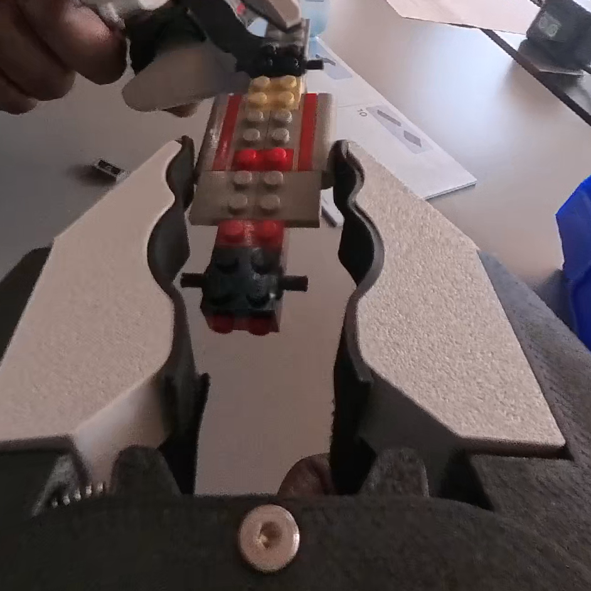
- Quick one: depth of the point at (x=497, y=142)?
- 384 millimeters
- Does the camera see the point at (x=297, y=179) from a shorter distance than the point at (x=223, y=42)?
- yep
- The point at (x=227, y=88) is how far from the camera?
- 177 millimeters
